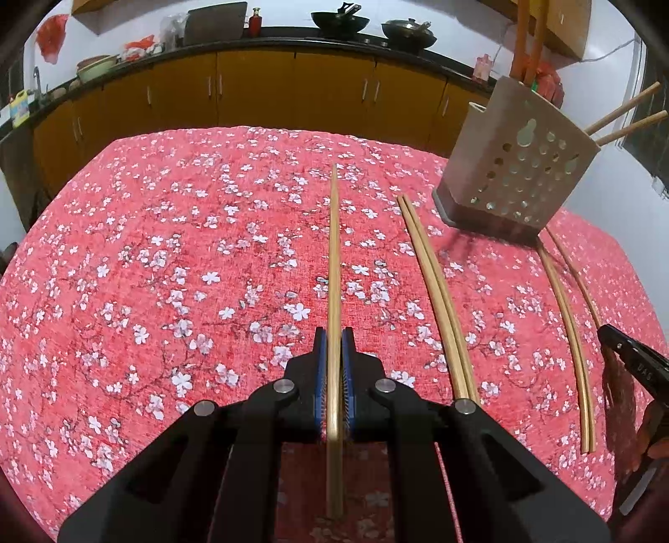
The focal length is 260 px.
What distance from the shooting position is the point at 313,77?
37.38 inches

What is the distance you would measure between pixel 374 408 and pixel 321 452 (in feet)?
0.163

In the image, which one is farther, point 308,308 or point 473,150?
point 473,150

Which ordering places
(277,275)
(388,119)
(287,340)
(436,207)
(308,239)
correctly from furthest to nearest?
(388,119) → (436,207) → (308,239) → (277,275) → (287,340)

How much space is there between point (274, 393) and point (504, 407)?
0.440ft

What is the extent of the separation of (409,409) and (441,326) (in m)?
0.091

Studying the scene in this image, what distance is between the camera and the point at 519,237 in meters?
0.220

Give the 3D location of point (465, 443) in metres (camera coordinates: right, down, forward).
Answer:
(0.035, 0.045, 0.050)

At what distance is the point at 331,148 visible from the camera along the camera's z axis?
26.9cm

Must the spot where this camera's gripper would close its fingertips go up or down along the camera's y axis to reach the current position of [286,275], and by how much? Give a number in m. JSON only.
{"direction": "up", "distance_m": 0.033}

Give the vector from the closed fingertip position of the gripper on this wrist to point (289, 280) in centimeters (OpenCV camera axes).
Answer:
(-2.6, -2.9, 2.0)

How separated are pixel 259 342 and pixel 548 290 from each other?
0.253m

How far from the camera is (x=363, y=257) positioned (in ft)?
0.563

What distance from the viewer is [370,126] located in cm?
117.2

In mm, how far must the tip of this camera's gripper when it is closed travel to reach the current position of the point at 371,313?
28

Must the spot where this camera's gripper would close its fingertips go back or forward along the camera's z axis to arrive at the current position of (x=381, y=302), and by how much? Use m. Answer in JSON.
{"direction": "forward", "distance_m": 0.020}

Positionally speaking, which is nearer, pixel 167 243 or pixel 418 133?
pixel 167 243

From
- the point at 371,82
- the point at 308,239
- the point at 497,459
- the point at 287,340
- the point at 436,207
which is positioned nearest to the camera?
the point at 497,459

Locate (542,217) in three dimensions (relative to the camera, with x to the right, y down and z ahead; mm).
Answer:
(215, -55, 197)

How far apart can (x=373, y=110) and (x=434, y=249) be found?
3.963 ft

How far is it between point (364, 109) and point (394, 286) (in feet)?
4.090

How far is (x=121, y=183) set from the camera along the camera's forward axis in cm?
19.0

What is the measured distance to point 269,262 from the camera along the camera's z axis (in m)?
0.157

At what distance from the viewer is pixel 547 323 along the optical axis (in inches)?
6.25

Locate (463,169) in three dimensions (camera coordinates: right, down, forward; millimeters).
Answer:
(109, -86, 186)

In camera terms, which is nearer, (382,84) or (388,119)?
(382,84)

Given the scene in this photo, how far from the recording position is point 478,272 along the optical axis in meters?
0.181
